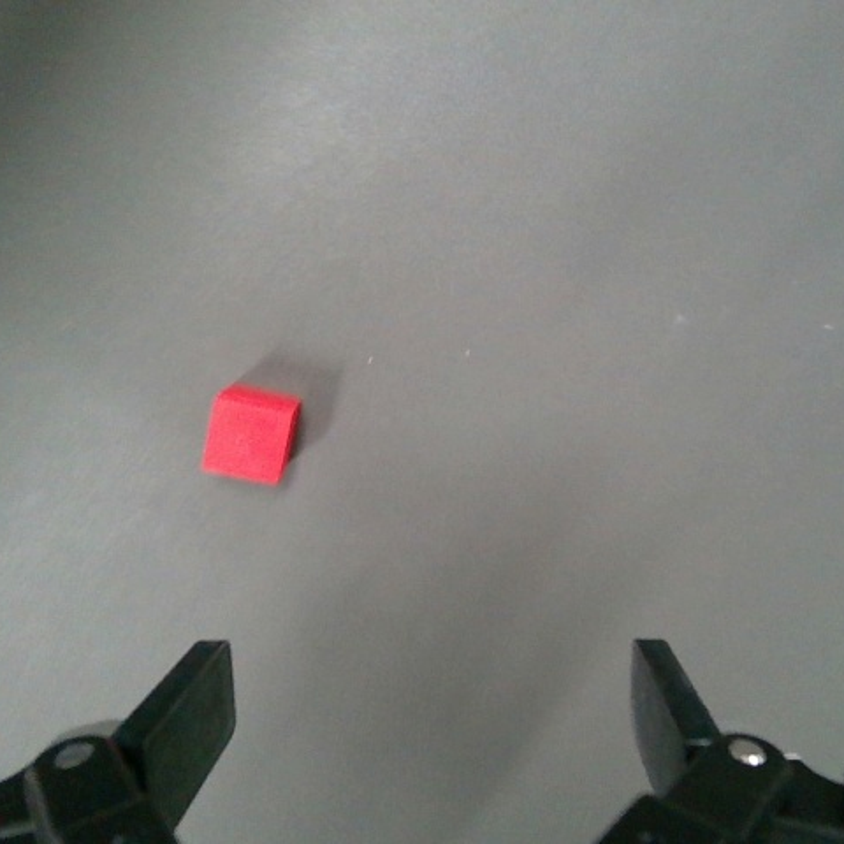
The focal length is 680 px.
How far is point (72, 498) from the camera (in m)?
0.336
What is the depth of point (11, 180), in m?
0.308
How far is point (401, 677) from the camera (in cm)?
37.3
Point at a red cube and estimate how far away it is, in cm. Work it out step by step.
Position in the image: (250, 435)
Opposite edges: (210, 424), (290, 442)
Size in pixels = √((290 − 210)² + (442 − 424)²) = 82 px
Physical size ≈ 3.7 cm
Depth = focal length × physical size ÷ size in pixels = 680 × 3.7 ÷ 82 = 30.7 cm
